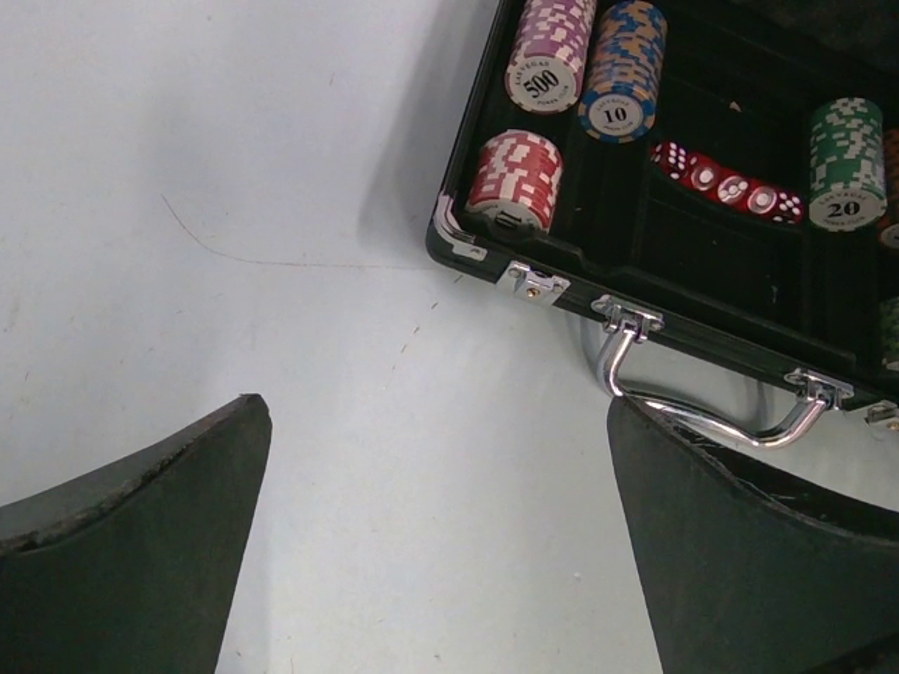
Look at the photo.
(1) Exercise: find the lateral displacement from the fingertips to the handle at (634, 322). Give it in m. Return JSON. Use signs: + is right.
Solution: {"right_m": 0.089}
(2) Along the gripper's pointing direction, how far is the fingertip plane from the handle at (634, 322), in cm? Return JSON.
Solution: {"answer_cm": 9.6}
